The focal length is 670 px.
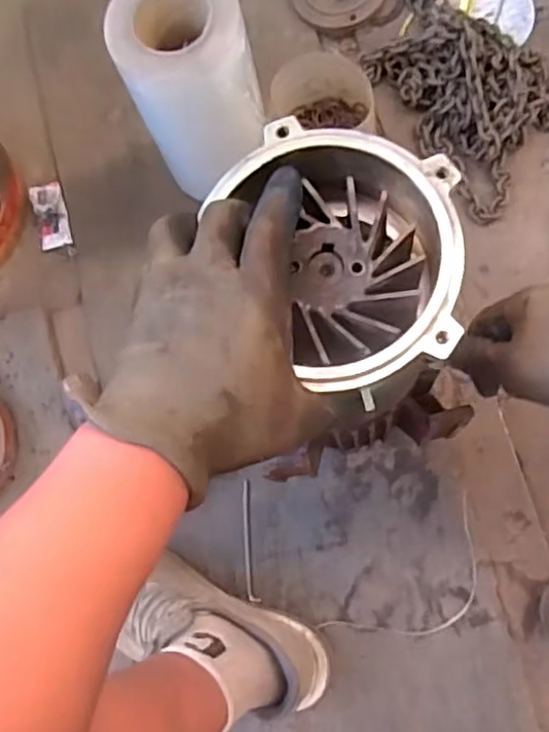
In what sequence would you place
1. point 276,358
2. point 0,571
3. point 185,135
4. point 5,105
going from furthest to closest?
point 5,105, point 185,135, point 276,358, point 0,571

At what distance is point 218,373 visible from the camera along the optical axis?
344 mm

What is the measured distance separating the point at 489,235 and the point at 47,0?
744mm

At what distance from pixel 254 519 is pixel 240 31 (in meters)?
0.52

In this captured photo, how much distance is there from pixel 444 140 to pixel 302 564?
565 millimetres

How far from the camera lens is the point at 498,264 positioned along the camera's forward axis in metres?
0.83

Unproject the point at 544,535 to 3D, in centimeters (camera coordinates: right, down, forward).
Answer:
(31.0, 19.5, 75.9)

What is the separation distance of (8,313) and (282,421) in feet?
2.16

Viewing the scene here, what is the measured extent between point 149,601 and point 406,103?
2.279 feet

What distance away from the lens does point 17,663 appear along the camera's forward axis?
240mm

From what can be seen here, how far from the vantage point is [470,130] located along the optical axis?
2.820 ft

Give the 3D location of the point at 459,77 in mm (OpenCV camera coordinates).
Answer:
(232, -361, 861)

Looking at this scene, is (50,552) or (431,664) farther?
(431,664)

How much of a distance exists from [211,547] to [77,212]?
0.49m

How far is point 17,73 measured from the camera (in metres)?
0.99

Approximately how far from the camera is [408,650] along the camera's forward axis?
730mm

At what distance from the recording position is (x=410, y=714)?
0.72 meters

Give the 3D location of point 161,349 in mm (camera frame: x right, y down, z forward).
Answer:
(-58, -9, 349)

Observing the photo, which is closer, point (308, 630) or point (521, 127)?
point (308, 630)

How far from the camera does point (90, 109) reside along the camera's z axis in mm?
977

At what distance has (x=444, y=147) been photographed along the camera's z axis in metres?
0.88

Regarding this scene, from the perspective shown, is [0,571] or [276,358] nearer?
[0,571]

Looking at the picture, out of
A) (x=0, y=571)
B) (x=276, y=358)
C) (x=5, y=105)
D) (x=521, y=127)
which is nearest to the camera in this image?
(x=0, y=571)
